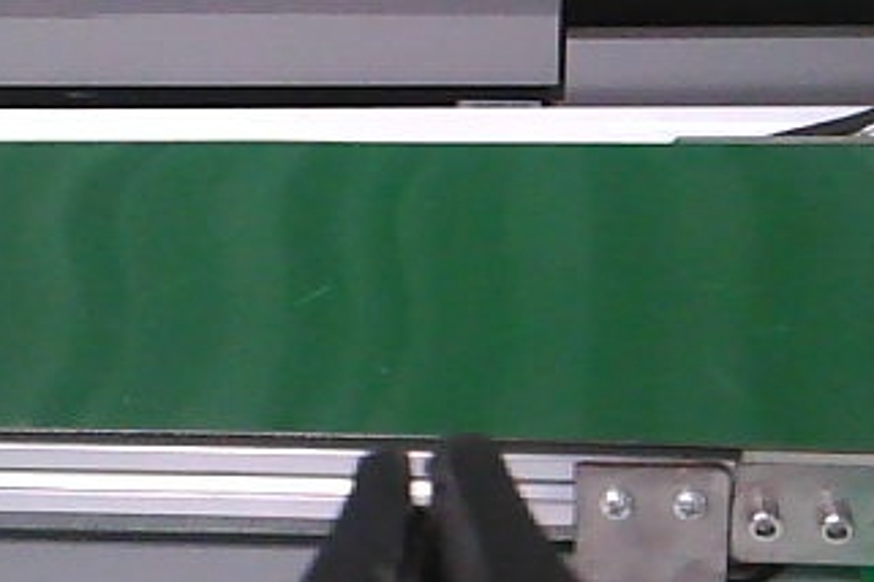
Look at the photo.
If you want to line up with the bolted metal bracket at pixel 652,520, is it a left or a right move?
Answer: Right.
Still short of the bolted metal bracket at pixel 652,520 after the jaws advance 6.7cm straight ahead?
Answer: Yes.
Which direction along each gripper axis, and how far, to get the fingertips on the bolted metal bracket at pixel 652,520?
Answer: 4.7cm to the right, 10.1cm down, 15.1cm forward.
